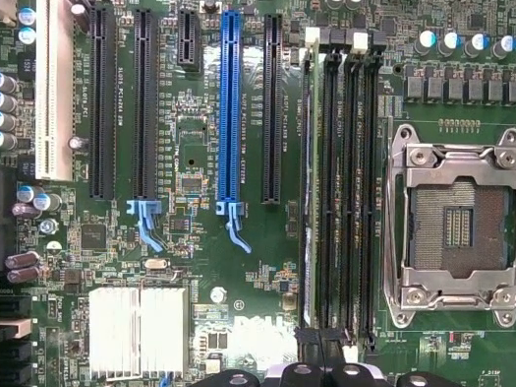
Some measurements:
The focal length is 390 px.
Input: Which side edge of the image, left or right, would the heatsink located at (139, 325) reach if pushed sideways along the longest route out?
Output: right
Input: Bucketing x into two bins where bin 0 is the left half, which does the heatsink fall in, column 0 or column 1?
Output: column 0
